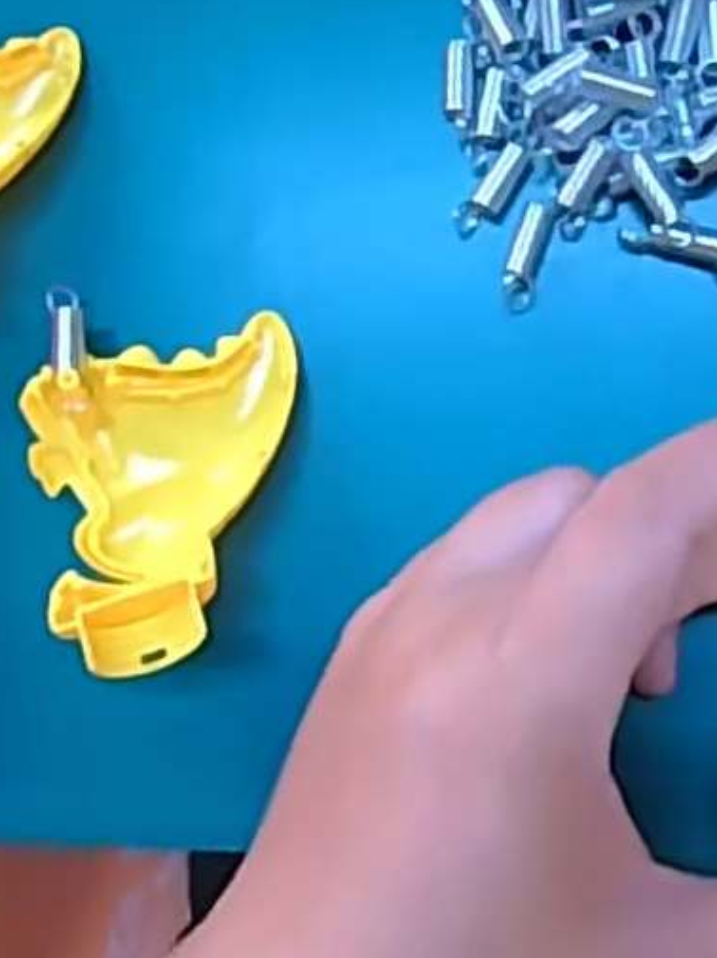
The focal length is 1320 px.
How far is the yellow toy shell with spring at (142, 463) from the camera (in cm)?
27.3
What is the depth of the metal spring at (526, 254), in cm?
28.3
